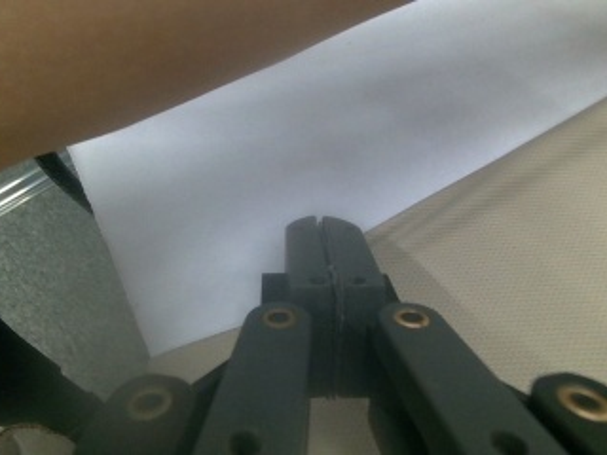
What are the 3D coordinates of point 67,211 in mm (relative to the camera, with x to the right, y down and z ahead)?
(-600, -41, 1009)

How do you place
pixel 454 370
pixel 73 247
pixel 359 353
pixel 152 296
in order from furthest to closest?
pixel 73 247 → pixel 152 296 → pixel 359 353 → pixel 454 370

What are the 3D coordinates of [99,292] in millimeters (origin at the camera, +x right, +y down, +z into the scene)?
(-464, 149, 908)

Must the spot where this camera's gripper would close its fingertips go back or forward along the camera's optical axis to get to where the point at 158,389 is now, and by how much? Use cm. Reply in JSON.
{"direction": "back", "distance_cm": 5.6}

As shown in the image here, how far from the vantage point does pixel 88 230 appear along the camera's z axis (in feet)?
3.220

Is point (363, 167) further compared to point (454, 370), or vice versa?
point (363, 167)

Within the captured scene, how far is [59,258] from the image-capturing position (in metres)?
0.949

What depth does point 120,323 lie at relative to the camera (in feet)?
2.869

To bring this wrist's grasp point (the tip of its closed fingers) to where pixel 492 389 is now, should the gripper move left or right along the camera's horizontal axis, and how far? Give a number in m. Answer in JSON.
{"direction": "right", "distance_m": 0.023}

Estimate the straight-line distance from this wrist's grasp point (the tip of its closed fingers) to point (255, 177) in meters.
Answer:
0.048

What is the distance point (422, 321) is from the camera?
7.4 cm

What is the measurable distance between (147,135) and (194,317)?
0.070 metres

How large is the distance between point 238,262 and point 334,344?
0.065m

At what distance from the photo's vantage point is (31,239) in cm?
97.9

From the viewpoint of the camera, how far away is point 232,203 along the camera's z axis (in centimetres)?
14.4

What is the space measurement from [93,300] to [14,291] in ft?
0.675

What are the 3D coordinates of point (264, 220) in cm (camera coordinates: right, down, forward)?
(-1.4, -0.2, 14.2)

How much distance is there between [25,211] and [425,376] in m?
1.208

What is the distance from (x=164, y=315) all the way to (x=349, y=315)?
0.080 meters

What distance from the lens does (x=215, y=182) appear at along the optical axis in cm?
14.6

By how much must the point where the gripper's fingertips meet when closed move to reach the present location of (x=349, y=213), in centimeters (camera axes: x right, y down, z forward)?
(1.4, -1.4, 3.5)

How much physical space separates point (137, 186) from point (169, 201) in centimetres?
1.4

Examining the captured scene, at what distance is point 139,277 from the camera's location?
0.461 feet

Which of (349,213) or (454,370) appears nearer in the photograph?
(454,370)

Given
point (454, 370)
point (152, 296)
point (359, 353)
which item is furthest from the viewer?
point (152, 296)

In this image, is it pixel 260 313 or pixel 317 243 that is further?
pixel 317 243

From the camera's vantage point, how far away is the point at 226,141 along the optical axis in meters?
0.151
